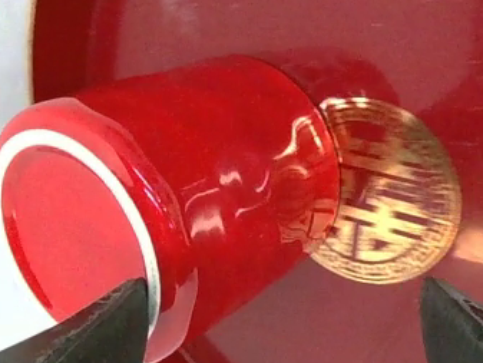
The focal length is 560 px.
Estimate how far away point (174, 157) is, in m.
0.15
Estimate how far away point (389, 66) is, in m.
0.18
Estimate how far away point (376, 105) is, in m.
0.19
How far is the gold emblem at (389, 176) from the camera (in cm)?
21.3
